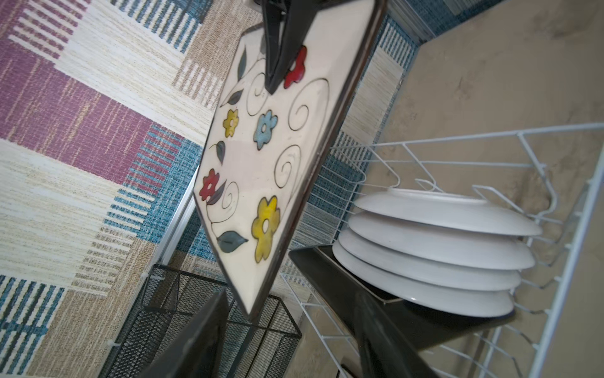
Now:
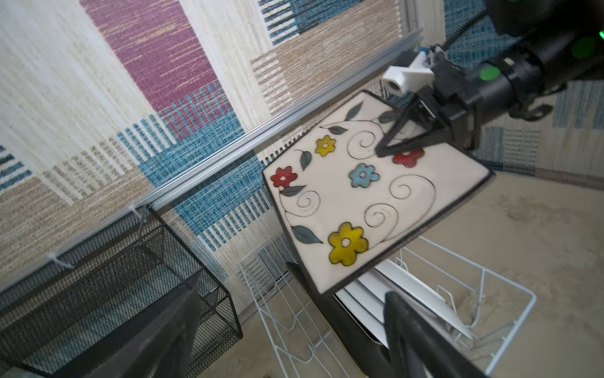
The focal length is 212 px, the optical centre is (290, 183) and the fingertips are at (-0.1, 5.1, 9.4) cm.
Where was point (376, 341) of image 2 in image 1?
[393, 299]
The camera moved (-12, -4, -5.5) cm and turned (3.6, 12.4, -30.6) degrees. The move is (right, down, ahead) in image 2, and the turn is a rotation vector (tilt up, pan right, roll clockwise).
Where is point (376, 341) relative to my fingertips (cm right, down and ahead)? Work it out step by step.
Same point in image 1: (393, 299)
Lens distortion: small
Corrected for the turn = (393, 299) rotated by (-3.6, -12.4, 30.6) degrees = (272, 335)
Parallax in x = 272 - 376 = -104 px
Pixels from centre = 272 - 290 = -18 px
Depth = (focal length * move right - pixels from centre * move ahead) / parallax = (212 * (-12) - (-18) * (-5.5)) / (-104) = (-2544 - 99) / (-104) = -2643 / (-104) = 25.4 cm
Right of the camera ~ 10.5 cm
Down from the camera ~ 17.8 cm
Offset = (right, down, depth) - fingertips = (10.5, 17.8, 25.4) - (-0.1, 5.1, 9.4) = (10.6, 12.7, 16.0) cm
Between the fingers? no
